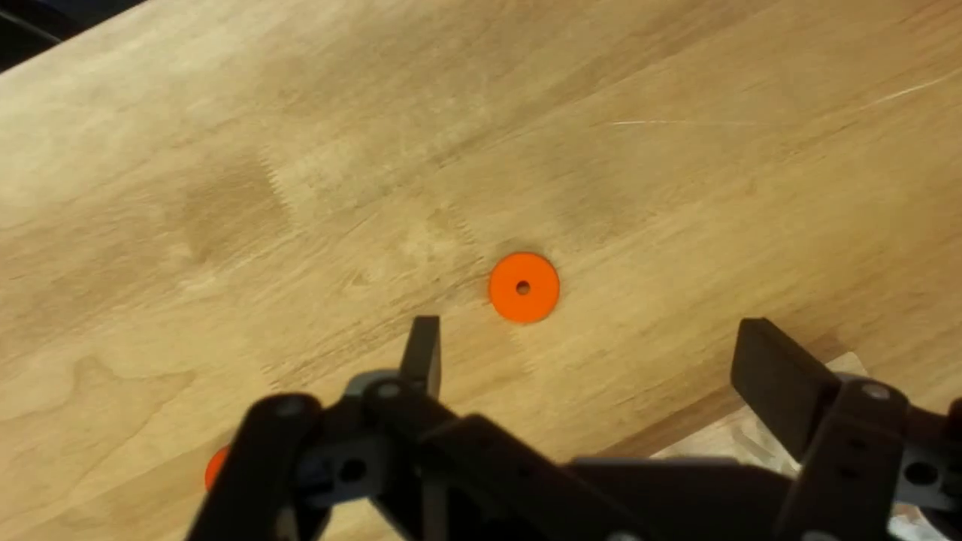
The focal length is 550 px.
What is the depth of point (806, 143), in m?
0.30
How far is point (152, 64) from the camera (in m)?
0.29
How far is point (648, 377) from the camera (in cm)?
30.3
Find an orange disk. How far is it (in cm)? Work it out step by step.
Location: (526, 284)
Endpoints: (488, 287), (559, 287)
Span in pixels = 559 − 488 = 71 px
Physical span ≈ 3.7 cm
Depth = focal length × physical span / span in pixels = 550 × 3.7 / 71 = 28.7 cm
